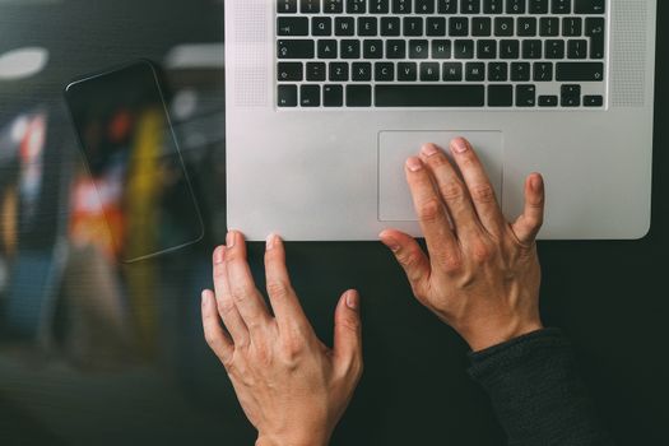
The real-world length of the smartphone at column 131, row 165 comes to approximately 0.166 m.
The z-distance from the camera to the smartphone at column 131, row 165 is 0.805 m.
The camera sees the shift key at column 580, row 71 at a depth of 0.789 m.
